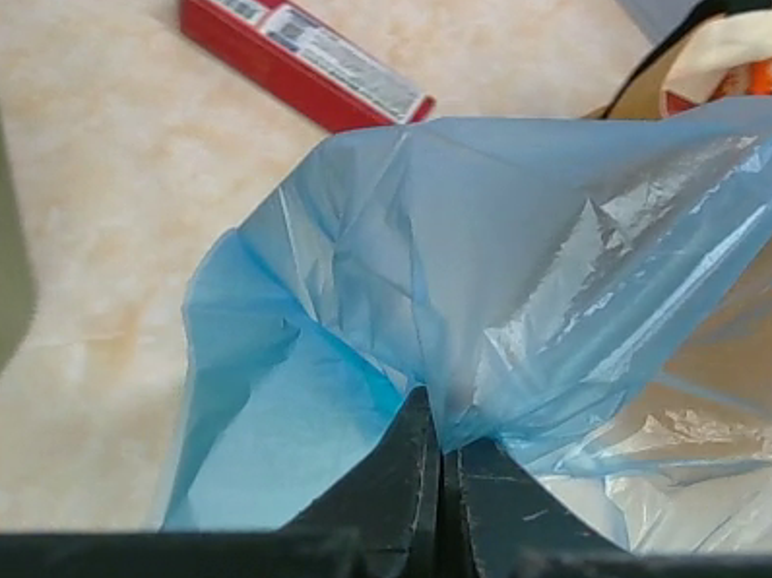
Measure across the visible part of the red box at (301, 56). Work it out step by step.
Real span ≈ 6.2 cm
Edge pixels: (275, 96), (324, 24)
Span in pixels = √((324 − 275)² + (96 − 24)²) = 87 px
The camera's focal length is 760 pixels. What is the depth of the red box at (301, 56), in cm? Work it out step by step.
Distance from the camera = focal length × real span ÷ span in pixels = 760 × 6.2 ÷ 87 = 54.2 cm
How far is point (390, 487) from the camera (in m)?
0.093
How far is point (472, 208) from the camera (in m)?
0.144
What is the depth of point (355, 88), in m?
0.529
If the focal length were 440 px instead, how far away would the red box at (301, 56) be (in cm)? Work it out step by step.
Distance from the camera = focal length × real span ÷ span in pixels = 440 × 6.2 ÷ 87 = 31.4 cm
